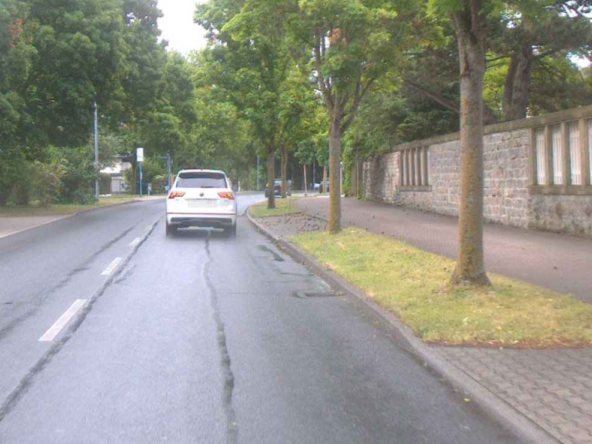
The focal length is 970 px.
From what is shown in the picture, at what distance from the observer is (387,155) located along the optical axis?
38960 mm

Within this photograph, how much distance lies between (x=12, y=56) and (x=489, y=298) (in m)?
18.9

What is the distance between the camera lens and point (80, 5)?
34.4 metres

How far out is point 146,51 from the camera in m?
53.1

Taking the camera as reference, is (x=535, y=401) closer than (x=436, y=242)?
Yes

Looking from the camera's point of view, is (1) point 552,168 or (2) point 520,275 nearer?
(2) point 520,275

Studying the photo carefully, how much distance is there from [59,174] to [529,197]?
24.5 m

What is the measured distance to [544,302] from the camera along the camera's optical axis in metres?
10.2

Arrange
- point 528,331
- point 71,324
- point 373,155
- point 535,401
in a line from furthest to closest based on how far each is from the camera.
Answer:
point 373,155, point 71,324, point 528,331, point 535,401

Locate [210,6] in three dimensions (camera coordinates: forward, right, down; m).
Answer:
(41.70, -3.69, -8.95)

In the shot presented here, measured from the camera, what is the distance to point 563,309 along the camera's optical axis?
32.3 ft

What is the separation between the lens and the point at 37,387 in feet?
22.9

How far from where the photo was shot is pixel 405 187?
35404 mm

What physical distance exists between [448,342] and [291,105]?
2974 cm

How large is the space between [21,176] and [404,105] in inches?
610

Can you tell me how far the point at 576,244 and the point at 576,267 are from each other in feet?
17.2

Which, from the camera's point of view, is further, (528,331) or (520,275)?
(520,275)

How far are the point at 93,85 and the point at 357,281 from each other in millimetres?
23985

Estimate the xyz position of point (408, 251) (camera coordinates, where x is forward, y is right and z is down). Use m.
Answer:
(17.14, 1.95, 0.47)

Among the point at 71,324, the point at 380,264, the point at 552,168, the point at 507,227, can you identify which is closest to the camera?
the point at 71,324

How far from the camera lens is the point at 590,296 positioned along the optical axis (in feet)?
35.7

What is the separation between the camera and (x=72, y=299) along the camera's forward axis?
11938 mm

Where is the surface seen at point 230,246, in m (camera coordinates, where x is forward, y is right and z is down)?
(20.97, -1.41, 0.52)
